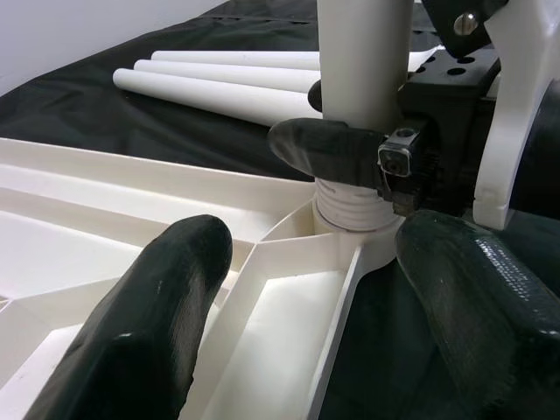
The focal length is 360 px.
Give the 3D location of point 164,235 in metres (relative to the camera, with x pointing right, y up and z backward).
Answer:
(-0.029, -0.007, -0.085)

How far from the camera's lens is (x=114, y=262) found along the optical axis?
23.0cm

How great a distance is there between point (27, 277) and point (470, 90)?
0.895 feet

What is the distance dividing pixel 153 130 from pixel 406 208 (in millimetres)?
305

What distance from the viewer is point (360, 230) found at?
183 mm

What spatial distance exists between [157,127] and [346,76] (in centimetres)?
28.5

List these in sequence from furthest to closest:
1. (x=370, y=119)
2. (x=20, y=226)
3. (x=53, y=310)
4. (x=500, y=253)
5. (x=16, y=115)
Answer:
(x=16, y=115)
(x=20, y=226)
(x=53, y=310)
(x=370, y=119)
(x=500, y=253)

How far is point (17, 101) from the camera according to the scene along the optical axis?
0.485m

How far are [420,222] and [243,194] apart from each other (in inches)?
6.42

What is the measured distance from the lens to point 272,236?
198mm

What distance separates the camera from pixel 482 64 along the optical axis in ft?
0.386

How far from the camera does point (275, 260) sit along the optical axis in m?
0.193

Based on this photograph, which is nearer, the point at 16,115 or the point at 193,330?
the point at 193,330

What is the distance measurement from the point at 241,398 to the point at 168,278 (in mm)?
114

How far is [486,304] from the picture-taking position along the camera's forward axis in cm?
6.2

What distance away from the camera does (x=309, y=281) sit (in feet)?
0.631

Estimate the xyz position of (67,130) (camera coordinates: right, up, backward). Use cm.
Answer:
(-24.9, 8.6, -40.2)

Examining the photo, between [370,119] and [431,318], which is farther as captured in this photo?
[370,119]

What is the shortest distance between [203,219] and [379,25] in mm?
89

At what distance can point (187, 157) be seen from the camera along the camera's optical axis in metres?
0.323

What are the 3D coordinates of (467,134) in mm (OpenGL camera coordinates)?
(58, 23, -116)

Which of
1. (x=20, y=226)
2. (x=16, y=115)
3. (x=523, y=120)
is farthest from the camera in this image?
(x=16, y=115)

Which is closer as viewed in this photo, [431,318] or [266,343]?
[431,318]
